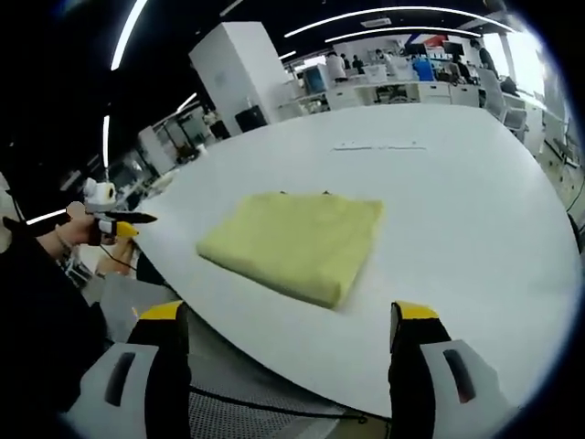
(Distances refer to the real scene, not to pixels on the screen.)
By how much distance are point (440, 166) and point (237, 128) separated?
3.420m

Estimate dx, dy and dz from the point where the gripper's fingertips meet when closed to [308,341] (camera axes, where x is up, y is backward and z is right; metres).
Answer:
(-0.093, -0.076, 0.013)

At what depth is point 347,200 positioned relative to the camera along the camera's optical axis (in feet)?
1.174

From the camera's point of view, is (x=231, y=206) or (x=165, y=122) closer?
(x=231, y=206)

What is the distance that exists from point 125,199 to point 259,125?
434.4 cm

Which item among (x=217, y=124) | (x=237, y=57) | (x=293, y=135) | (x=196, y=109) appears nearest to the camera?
(x=293, y=135)

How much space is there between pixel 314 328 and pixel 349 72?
6.425 m

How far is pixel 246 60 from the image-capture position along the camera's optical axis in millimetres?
2136

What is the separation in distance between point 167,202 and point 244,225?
2.393 feet

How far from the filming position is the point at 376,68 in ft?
5.038

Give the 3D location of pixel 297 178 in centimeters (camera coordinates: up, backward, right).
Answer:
(11.4, -51.9, 2.4)

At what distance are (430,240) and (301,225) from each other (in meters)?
0.230

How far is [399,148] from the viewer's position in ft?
1.471

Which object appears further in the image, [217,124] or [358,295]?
[217,124]

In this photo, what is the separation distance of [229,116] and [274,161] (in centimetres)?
299.4

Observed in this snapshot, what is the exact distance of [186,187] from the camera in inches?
36.76

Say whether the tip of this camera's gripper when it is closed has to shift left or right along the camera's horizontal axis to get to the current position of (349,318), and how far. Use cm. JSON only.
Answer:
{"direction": "right", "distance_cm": 6.3}

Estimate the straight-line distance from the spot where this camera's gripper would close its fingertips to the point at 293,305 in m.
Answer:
0.138

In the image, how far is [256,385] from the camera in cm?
17.3

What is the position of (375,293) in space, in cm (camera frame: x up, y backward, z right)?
(-9.3, -21.9, 11.1)

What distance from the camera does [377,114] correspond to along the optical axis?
2.382 feet

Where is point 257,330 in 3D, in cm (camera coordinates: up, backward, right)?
(-15.4, -23.8, -4.4)

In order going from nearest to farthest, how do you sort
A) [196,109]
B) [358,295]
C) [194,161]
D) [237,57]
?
[358,295], [194,161], [237,57], [196,109]

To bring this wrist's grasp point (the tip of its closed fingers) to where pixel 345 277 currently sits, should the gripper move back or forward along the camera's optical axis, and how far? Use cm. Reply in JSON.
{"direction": "forward", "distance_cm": 10.2}

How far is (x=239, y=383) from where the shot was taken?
0.180 meters

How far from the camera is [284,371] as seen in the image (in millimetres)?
181

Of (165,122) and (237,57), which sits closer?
(237,57)
